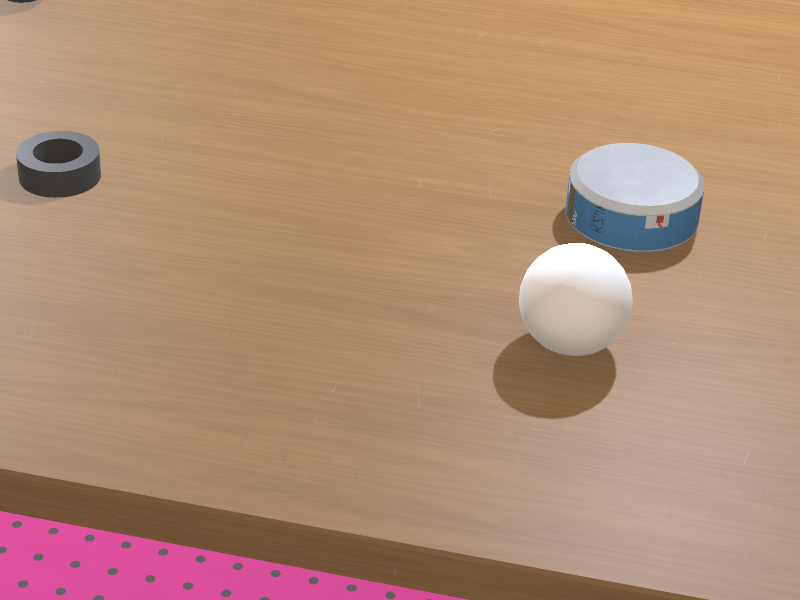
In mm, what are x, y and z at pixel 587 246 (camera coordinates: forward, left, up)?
(955, -105, 30)

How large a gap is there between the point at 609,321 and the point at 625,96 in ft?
1.107

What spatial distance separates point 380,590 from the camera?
2065 millimetres

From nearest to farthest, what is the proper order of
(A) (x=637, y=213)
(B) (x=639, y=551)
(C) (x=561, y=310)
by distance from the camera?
(B) (x=639, y=551)
(C) (x=561, y=310)
(A) (x=637, y=213)

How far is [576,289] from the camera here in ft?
3.066

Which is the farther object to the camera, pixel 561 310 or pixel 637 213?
pixel 637 213

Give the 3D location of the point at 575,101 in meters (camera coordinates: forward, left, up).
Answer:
(1.226, -0.126, 0.142)

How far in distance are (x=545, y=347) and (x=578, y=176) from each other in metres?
0.151

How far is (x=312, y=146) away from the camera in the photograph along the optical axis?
1.158m

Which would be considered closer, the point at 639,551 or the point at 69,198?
the point at 639,551

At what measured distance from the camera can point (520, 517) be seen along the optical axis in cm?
86.2

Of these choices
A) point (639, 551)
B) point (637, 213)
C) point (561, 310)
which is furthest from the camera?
point (637, 213)

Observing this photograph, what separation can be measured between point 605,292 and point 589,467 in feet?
0.333

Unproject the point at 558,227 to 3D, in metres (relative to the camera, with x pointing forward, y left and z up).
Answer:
(1.087, -0.101, 0.046)

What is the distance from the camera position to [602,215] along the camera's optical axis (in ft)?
3.459

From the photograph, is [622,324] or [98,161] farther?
[98,161]

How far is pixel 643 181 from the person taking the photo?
107.0cm

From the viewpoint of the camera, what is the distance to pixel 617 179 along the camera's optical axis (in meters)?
1.070

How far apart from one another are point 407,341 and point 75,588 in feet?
3.874

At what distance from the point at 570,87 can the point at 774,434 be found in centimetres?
39.8

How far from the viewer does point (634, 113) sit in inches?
47.82

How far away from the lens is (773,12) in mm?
1361

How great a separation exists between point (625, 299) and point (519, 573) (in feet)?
0.613
